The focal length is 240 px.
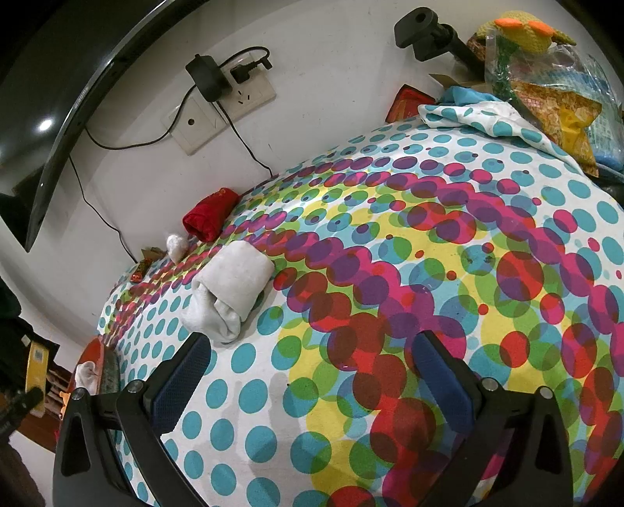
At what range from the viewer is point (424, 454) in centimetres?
7.4

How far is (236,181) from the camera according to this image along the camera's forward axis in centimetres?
37.4

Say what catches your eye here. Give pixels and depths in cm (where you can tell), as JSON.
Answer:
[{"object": "knitted yellow toy", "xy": [526, 31]}, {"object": "white rolled sock", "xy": [230, 293], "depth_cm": 16.7}, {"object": "red folded cloth", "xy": [210, 215], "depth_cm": 31.7}, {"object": "wall socket", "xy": [216, 117], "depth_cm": 29.1}, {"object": "dotted tablecloth", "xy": [390, 273], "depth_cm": 15.2}]

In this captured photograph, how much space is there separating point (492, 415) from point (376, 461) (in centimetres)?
6.5

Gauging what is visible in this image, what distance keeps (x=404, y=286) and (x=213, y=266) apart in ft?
0.450

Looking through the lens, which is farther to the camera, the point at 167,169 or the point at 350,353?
the point at 167,169

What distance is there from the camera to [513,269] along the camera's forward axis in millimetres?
105

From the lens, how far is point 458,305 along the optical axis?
11.3cm

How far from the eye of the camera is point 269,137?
12.93 inches

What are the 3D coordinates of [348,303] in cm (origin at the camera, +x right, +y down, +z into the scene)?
(2.4, 2.5, 15.3)

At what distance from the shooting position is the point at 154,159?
32.0 centimetres

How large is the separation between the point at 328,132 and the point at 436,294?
304mm

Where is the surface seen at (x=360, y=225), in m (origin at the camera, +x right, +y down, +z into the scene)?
(0.041, -0.033, 0.198)

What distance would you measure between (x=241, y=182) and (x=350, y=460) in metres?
0.395

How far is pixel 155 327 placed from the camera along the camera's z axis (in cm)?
26.5

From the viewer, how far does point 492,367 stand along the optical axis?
0.083m

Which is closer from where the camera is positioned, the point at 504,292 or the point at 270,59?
the point at 504,292

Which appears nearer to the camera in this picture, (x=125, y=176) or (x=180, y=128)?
(x=180, y=128)
